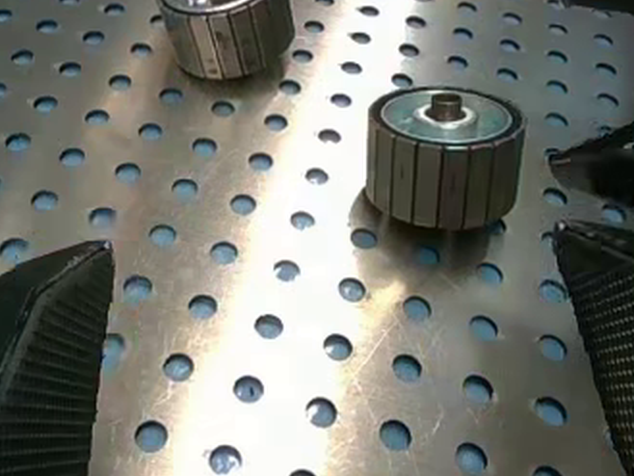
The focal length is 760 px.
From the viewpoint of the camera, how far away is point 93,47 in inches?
8.57

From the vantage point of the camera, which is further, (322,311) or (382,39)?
(382,39)

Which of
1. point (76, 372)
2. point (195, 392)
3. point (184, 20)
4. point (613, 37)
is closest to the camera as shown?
point (76, 372)

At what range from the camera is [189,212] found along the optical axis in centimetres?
18.8

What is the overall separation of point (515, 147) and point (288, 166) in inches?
2.33

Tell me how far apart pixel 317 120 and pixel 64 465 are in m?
0.144

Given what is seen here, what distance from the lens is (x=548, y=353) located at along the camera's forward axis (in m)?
0.175

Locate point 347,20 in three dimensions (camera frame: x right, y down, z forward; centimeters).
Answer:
(1.0, -7.0, 24.1)

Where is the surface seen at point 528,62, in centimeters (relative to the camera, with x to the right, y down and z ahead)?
(6.6, -5.5, 23.9)

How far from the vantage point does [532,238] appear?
19.5 centimetres

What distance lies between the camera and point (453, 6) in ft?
0.830

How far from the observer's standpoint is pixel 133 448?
151 millimetres

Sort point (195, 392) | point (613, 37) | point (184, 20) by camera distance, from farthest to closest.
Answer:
point (613, 37), point (184, 20), point (195, 392)

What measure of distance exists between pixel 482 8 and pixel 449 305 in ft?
0.399

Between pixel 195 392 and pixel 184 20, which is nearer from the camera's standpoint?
pixel 195 392

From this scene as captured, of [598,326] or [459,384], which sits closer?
[598,326]

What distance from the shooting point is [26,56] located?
0.214m

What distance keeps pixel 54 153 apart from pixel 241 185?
1.96 inches

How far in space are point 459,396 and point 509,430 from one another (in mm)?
12

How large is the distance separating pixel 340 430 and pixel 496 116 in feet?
0.257

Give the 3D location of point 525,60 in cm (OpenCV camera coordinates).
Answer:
(6.5, -5.6, 23.8)

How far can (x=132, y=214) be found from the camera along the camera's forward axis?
18.5 centimetres

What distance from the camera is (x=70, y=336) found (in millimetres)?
87
